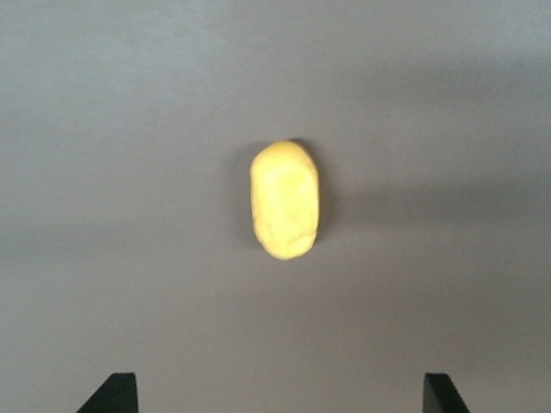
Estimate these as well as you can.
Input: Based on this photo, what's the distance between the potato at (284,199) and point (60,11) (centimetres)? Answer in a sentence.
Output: They're about 22.3 cm apart.
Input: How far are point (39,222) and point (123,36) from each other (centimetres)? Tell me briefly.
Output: Roughly 17.4 cm in a straight line.
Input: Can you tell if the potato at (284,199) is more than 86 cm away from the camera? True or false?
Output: False
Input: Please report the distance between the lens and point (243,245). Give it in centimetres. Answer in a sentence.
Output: That's 42.2 cm.
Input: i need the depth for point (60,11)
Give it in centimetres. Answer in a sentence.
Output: I'd say 38.4 cm.
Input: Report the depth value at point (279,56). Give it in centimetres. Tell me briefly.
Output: Somewhere near 37.9 cm.
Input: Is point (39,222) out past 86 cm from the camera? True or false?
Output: False
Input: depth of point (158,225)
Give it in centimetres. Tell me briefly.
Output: Around 42.4 cm.
